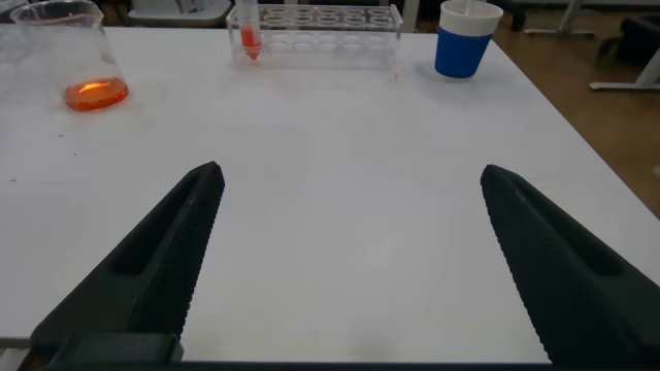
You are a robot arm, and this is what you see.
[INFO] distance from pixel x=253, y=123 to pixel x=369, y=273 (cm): 23.9
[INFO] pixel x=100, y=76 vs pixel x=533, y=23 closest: pixel x=100, y=76
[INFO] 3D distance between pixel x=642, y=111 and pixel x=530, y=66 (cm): 67.9
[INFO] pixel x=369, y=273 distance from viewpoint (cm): 26.0
